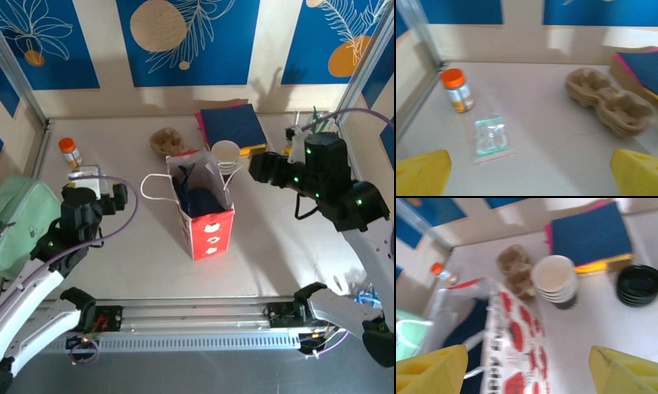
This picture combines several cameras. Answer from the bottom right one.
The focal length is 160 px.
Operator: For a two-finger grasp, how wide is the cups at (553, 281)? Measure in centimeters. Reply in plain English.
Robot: Edge to edge, the cups at (553, 281) spans 8.9 cm.
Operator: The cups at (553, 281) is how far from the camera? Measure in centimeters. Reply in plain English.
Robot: The range from the camera to the cups at (553, 281) is 33.4 cm.
